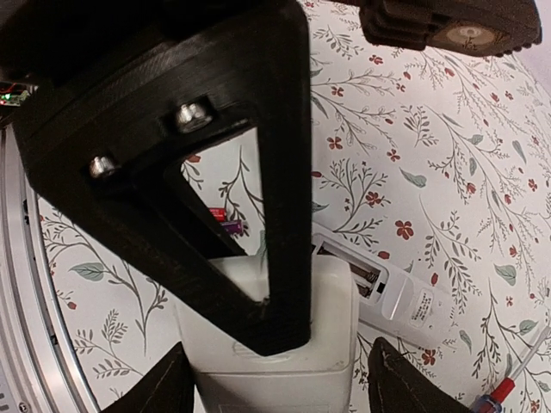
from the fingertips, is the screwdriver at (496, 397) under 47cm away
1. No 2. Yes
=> 2.
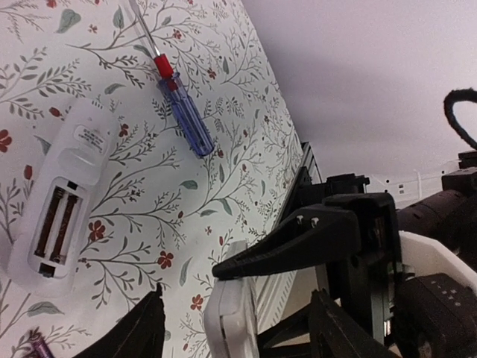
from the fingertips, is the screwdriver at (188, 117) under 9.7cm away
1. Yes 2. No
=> 2.
